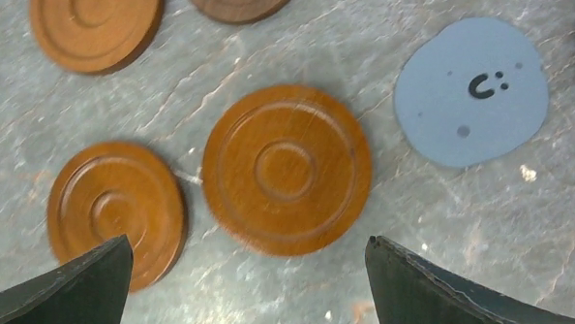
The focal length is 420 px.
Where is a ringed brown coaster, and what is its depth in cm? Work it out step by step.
Position in the image: (286, 161)
Endpoints: (287, 85), (287, 255)
Size in the image = 255 − 85 = 170 px
True size ≈ 10.7 cm
Depth = focal length × true size ÷ size in the image = 420 × 10.7 ÷ 170 = 26.4 cm
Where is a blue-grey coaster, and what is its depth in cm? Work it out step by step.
Position in the image: (471, 98)
Endpoints: (436, 37), (507, 152)
Size in the image = √((507 − 436)² + (152 − 37)²) = 135 px
True size ≈ 8.0 cm
Depth = focal length × true size ÷ size in the image = 420 × 8.0 ÷ 135 = 24.9 cm
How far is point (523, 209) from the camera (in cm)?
24.0
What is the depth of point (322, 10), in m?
0.272
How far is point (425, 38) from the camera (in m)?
0.256
